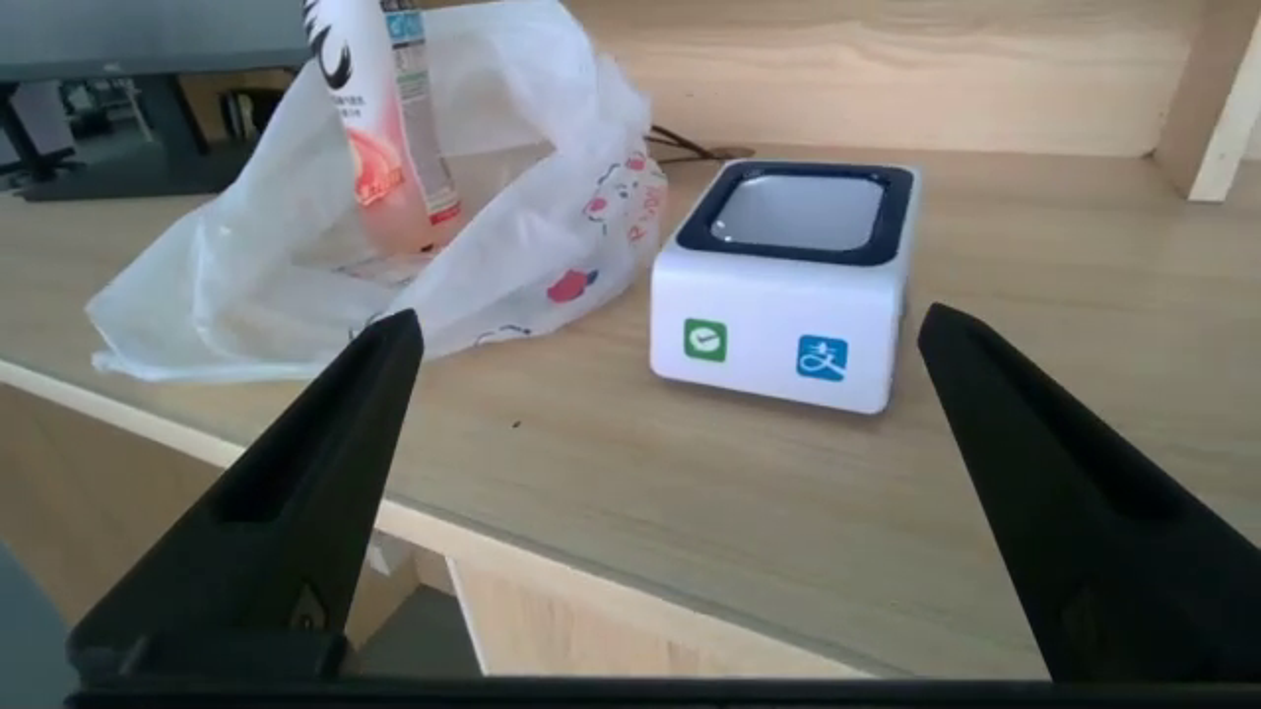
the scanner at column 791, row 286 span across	10 centimeters
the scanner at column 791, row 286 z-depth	25 centimeters
